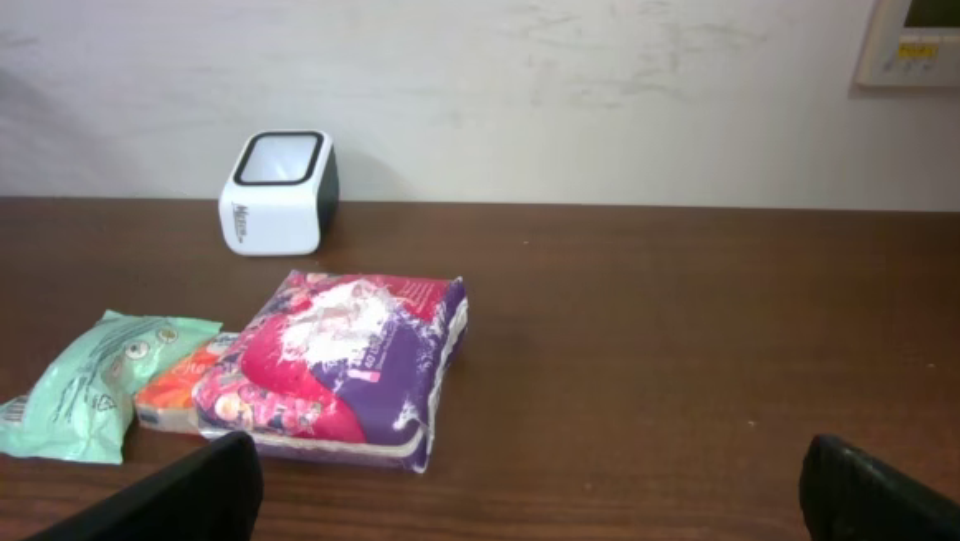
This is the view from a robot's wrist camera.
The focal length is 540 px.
**Question:** How far is the mint pouch at (63, 424) from the end effector fingertips in meters?
**Answer:** 0.308 m

